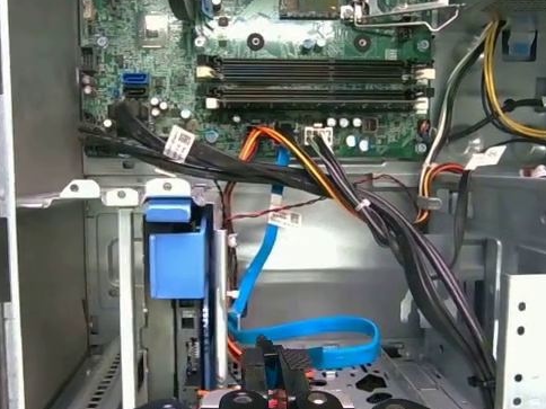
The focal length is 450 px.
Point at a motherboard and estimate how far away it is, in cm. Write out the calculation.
Pixel: (219, 27)
Endpoints: (80, 40), (431, 40)
Apparent span = 431 − 80 = 351 px
Real span ≈ 24.5 cm
Depth = focal length × real span ÷ apparent span = 450 × 24.5 ÷ 351 = 31.4 cm
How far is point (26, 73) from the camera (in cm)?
21.5
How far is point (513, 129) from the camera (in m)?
0.28
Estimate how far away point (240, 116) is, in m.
0.31
